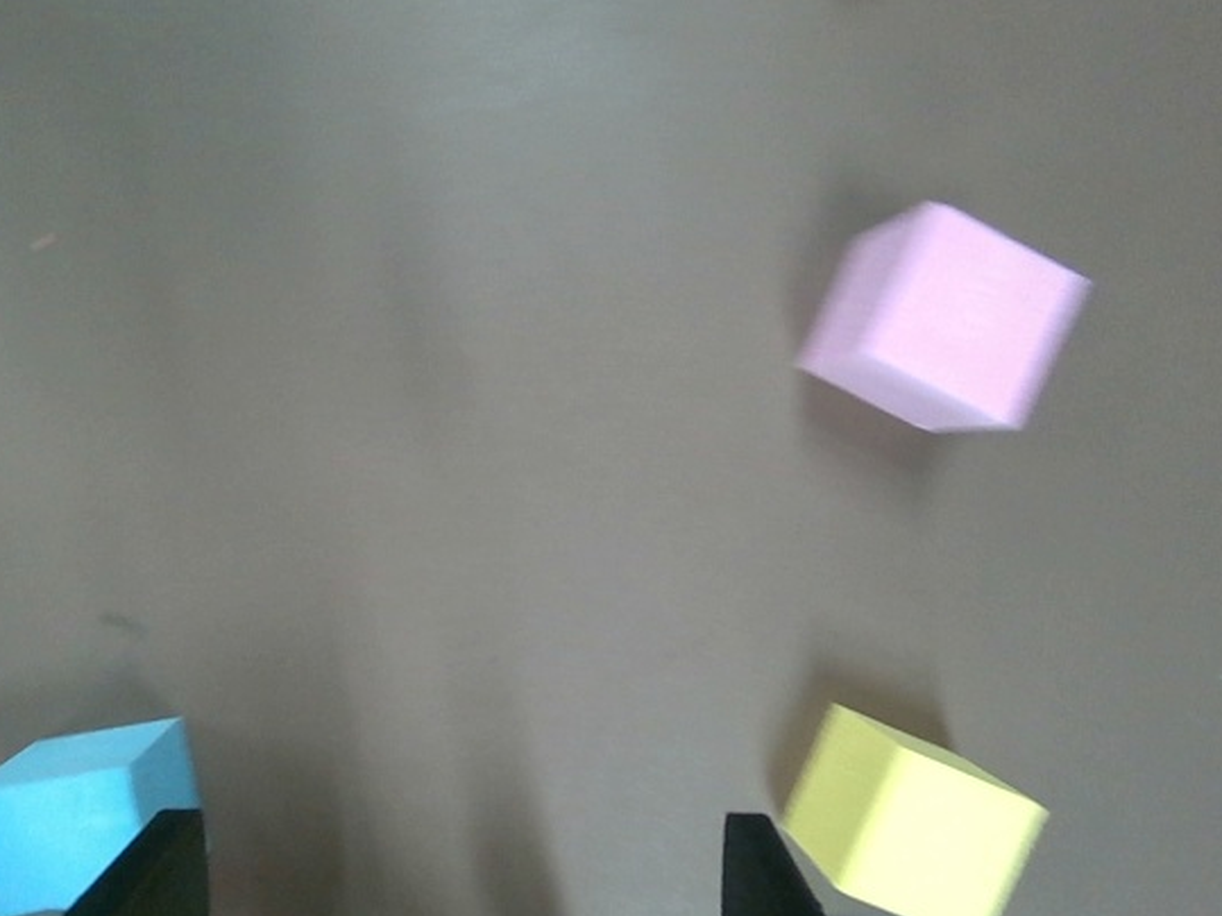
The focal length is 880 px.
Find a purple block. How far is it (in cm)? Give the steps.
Pixel: (944, 323)
Endpoints: (896, 416), (989, 229)
Span in the image = √((989 - 896)² + (416 - 229)²) = 209 px
Physical span ≈ 7.7 cm
Depth = focal length · physical span / span in the image = 880 · 7.7 / 209 = 32.4 cm
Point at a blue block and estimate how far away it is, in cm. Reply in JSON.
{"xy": [46, 821], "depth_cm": 29.9}
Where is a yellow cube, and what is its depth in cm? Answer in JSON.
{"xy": [923, 837], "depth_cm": 32.7}
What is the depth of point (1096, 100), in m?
0.37
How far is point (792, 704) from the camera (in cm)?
38.4
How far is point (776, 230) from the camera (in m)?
0.37
